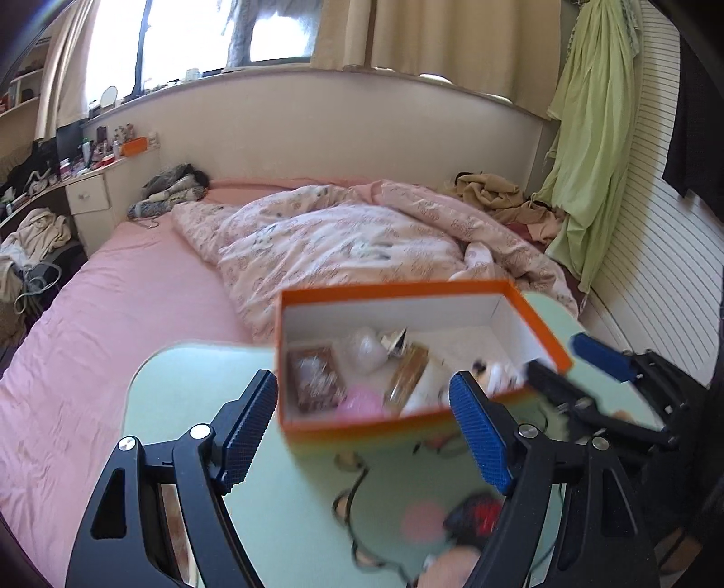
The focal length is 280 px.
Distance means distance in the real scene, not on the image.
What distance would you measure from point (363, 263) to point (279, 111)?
1008 mm

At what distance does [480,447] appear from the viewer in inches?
3.02

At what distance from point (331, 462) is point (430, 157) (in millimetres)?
1221

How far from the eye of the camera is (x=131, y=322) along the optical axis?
1.739 feet

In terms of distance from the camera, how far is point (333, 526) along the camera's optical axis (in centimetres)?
14.7

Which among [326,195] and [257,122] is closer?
[326,195]

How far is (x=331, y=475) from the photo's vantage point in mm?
179

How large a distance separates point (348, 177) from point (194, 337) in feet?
3.124

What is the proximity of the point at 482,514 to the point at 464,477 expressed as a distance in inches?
1.66

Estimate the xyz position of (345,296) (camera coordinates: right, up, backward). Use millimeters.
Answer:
(-15, 6, -250)

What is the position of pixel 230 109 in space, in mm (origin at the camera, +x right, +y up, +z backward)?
(-591, 871, -926)

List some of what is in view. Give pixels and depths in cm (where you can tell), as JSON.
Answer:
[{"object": "rumpled quilt", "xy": [344, 240], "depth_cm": 44.0}, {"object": "white slatted wall", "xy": [670, 290]}, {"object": "pale green table", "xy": [190, 385], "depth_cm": 21.9}, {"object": "amber bottle", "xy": [407, 373], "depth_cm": 24.0}, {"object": "orange box", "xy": [407, 288], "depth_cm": 26.1}]

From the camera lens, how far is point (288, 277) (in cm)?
44.2

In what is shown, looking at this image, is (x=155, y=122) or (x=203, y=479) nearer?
(x=203, y=479)

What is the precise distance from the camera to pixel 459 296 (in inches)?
10.98

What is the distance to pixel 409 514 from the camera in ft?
0.516

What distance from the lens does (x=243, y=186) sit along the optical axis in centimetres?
115.3

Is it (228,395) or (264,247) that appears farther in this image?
(264,247)
